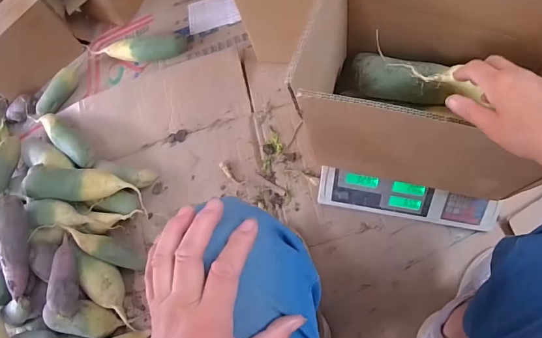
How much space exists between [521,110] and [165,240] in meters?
0.287

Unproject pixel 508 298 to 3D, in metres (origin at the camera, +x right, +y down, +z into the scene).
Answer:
(0.228, 0.130, 0.331)

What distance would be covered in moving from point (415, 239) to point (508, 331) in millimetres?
392

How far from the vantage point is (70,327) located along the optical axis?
26.46 inches

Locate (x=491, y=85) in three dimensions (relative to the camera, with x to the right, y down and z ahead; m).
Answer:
(0.179, -0.073, 0.292)

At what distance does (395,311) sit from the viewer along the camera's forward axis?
2.200 ft

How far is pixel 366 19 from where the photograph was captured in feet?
1.870

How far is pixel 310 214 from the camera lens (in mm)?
746

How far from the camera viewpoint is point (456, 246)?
27.36 inches

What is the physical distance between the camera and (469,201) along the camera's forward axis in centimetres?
65.8

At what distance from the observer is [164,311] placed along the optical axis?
0.857 ft

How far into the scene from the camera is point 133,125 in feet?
2.716

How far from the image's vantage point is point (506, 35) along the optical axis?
0.479 meters

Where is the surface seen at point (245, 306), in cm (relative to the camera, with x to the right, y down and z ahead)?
(-2.1, 9.3, 26.6)
